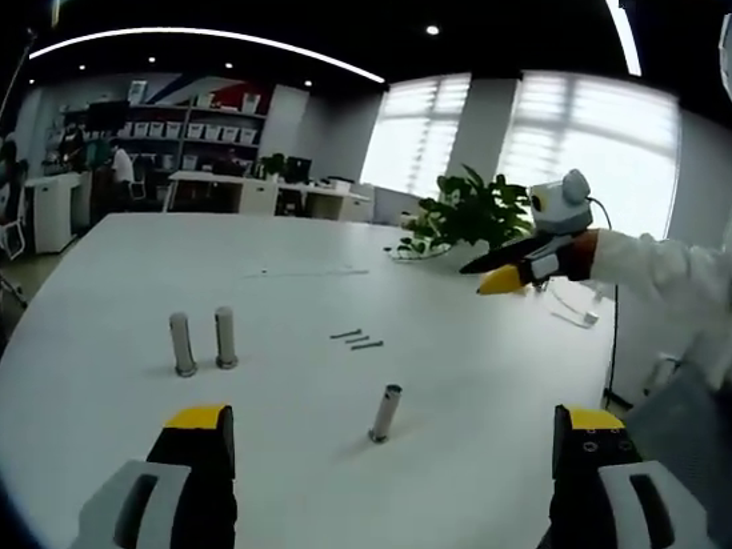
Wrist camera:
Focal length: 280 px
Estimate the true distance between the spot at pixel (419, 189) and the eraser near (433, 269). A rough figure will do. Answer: not visible
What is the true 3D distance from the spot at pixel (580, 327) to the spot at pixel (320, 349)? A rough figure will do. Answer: 78 cm
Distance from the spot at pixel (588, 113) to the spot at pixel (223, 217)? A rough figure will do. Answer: 295 cm
